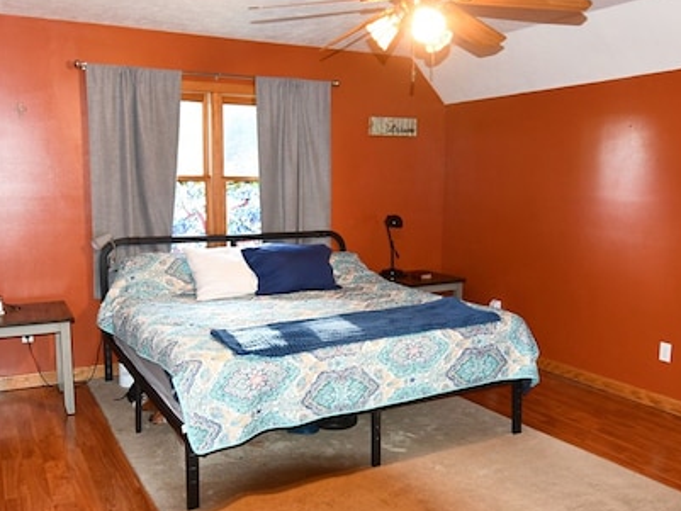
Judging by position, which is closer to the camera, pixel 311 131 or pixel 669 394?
pixel 669 394

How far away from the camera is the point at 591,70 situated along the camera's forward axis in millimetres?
4560

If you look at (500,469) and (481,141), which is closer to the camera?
(500,469)

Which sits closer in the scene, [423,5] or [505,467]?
[423,5]

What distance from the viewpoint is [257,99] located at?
16.5ft

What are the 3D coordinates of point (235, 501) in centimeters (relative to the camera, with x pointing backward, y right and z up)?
(-299, -47, -110)

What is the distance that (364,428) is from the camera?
3.87 m

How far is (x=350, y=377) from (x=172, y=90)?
8.47ft

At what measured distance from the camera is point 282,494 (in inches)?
120

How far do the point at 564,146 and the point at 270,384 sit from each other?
3.03 metres

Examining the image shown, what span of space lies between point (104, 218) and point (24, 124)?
76cm

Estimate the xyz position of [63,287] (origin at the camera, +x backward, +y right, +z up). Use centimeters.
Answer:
(-455, -187, -22)

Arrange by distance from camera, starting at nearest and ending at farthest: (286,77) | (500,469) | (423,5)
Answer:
(423,5)
(500,469)
(286,77)

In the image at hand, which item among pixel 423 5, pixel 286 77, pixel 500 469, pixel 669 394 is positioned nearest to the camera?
pixel 423 5

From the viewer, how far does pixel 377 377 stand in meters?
3.25

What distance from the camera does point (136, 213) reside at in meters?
4.69

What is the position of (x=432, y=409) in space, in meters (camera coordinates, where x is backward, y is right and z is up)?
(-4.19, 0.57, -0.96)

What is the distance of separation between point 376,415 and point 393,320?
0.54 meters

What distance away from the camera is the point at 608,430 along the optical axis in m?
3.92

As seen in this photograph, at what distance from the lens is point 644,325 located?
174 inches

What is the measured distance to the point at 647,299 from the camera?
4.39 metres

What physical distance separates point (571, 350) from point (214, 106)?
314 centimetres

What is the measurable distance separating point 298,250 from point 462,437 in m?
1.69
